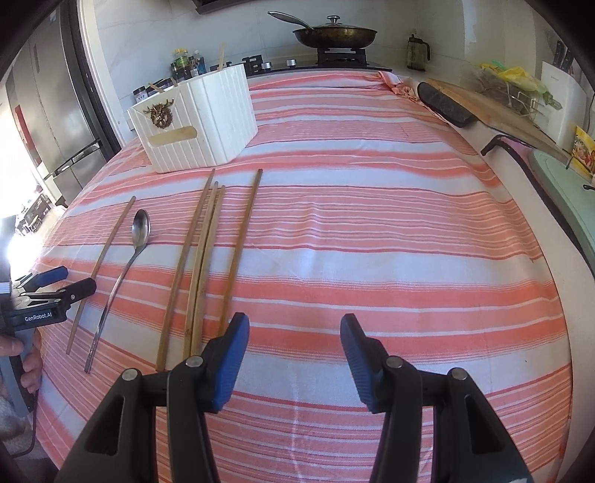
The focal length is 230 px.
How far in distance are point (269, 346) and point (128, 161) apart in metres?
0.51

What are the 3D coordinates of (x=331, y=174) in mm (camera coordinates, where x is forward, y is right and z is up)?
(227, 40, 87)

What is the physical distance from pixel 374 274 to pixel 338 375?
0.238 feet

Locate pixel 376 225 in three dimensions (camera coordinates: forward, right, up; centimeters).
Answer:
(17.7, 6.7, 2.5)

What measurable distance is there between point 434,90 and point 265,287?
50.9cm

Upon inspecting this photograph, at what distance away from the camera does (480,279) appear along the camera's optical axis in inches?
5.15

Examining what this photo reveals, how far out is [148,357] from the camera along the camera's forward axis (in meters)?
0.13

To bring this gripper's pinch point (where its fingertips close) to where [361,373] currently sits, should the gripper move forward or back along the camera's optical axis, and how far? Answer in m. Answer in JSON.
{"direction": "back", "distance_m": 0.052}

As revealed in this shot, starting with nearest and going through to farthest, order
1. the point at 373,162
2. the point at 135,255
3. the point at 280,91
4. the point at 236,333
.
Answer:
the point at 236,333
the point at 135,255
the point at 373,162
the point at 280,91

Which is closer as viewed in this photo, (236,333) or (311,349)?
(236,333)

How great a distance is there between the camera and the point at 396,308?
0.13 m

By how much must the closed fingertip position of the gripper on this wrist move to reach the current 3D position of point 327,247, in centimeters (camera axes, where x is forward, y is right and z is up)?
(4.1, 2.5, 4.4)

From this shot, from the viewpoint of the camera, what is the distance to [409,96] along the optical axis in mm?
425

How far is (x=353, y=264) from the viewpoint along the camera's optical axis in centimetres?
15.9

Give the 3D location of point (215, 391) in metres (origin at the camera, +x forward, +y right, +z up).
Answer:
(0.064, -0.026, -0.045)

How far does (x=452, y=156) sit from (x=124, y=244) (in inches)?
16.11

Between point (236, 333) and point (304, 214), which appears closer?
point (236, 333)

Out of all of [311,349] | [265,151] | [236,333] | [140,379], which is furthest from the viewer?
[265,151]

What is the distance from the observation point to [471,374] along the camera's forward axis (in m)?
0.10

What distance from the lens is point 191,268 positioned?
0.573 feet

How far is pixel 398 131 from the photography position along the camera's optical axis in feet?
0.92

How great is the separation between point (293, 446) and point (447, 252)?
170 mm

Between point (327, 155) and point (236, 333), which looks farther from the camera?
point (327, 155)

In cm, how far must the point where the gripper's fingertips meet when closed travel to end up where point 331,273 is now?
4.5

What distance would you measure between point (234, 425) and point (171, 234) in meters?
0.18

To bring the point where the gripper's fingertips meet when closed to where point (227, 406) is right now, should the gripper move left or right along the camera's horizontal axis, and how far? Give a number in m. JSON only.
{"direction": "left", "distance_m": 0.039}

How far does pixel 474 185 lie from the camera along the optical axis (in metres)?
0.18
